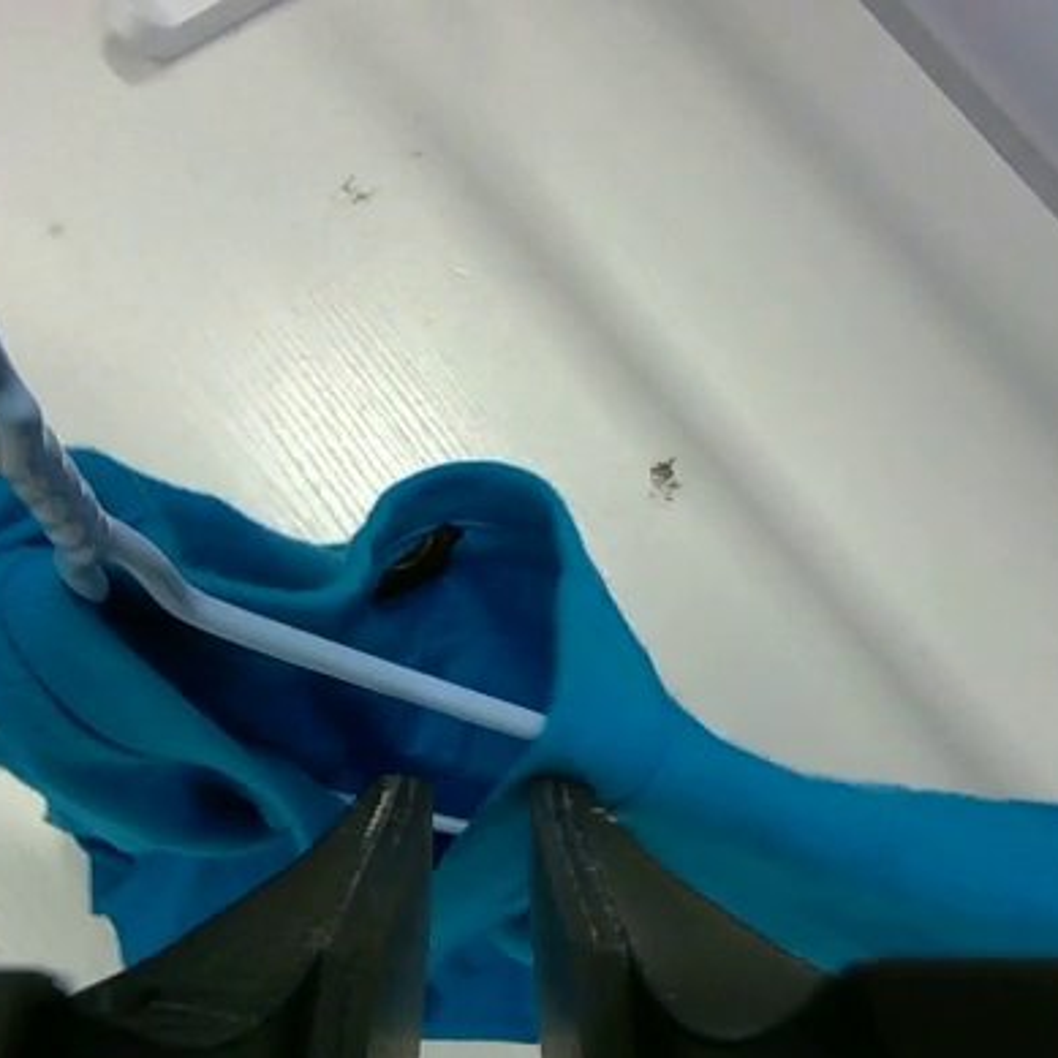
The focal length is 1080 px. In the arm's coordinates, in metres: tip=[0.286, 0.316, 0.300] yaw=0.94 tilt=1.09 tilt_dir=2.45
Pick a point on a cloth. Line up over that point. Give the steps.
Cloth: at (189, 754)
Going straight down, the gripper lands at: (406, 867)
Error right in the picture ≈ -0.040 m
Error up in the picture ≈ 0.006 m
Picture right, in the arm's axes = (cos(yaw), sin(yaw)) = (cos(0.94), sin(0.94)) = (0.590, 0.808)
Picture up, in the arm's axes = (-sin(yaw), cos(yaw)) = (-0.808, 0.590)
Move = error right * picture right + error up * picture up = -0.040 * (0.590, 0.808) + 0.006 * (-0.808, 0.590) = (-0.028, -0.029) m
Target = tip + move = (0.286, 0.316) + (-0.028, -0.029) = (0.258, 0.287) m
Length of the move = sqrt((-0.028)^2 + (-0.029)^2) = 0.040 m
Already lined up (within 0.02 m)? 0.040 >= 0.02, so no
